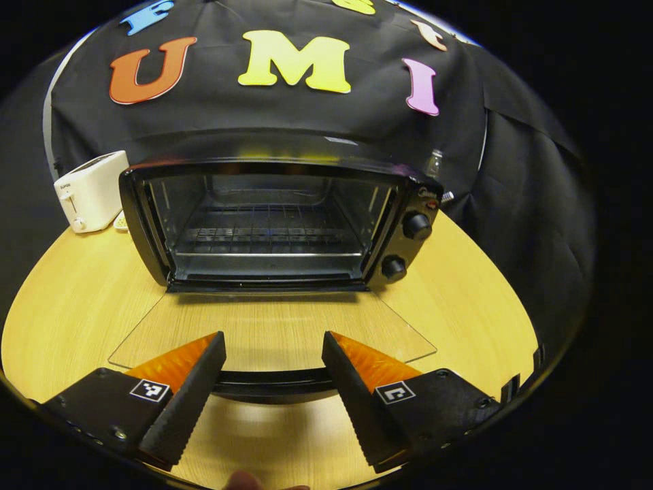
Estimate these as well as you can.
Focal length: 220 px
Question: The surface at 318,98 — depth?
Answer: Around 49 centimetres.

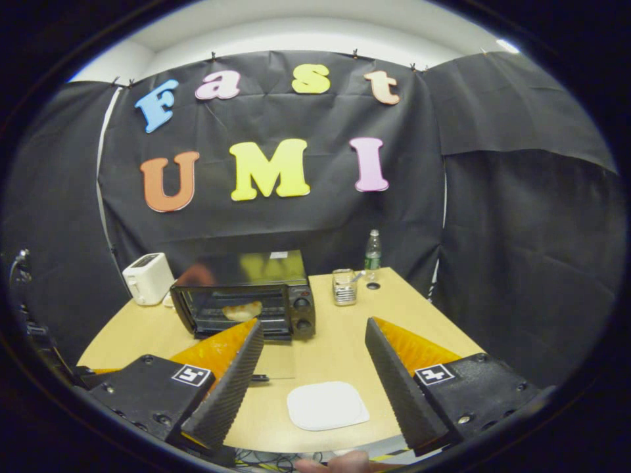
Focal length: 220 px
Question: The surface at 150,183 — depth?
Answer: Around 74 centimetres.

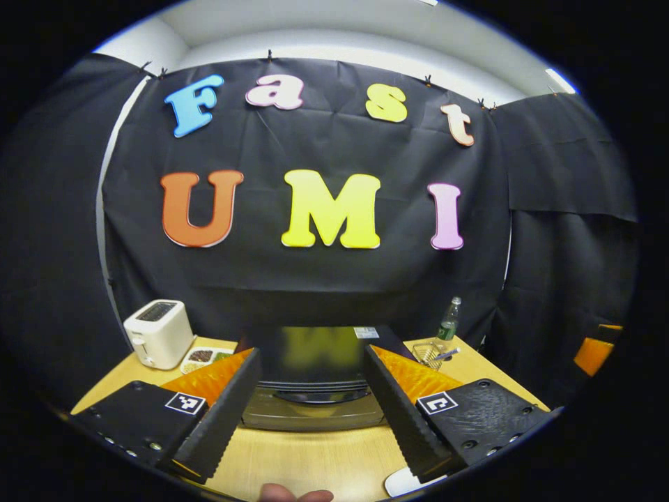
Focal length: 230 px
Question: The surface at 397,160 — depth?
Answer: Around 75 centimetres.

